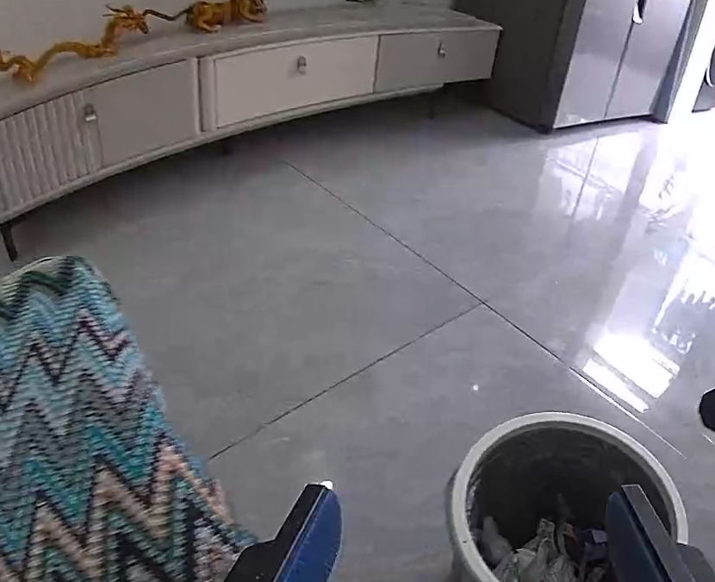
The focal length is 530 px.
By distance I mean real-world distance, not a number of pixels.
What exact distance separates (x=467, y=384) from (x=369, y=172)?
83.8 cm

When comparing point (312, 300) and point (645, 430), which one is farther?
point (312, 300)

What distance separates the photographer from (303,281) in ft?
3.71

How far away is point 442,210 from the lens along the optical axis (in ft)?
4.53

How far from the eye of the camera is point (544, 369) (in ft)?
3.08

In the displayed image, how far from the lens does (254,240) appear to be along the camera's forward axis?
1.25 meters

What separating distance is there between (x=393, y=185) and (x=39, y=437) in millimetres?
1305

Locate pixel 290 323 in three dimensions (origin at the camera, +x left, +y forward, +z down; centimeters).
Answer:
(13.0, 102.7, 6.1)

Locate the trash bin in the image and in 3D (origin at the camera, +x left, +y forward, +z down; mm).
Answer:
[562,528], at (-234, 546, 279)

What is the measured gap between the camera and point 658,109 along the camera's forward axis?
2263 mm

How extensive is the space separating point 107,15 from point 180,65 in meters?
0.32

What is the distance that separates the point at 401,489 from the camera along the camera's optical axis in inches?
29.38

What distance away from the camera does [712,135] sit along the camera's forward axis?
2325mm

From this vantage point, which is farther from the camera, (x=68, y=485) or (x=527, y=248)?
(x=527, y=248)

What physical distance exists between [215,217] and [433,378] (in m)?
0.73

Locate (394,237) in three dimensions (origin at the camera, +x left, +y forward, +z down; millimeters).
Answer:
(-88, 1271, -128)

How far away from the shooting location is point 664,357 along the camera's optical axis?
3.193 feet

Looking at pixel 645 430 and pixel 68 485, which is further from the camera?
pixel 645 430
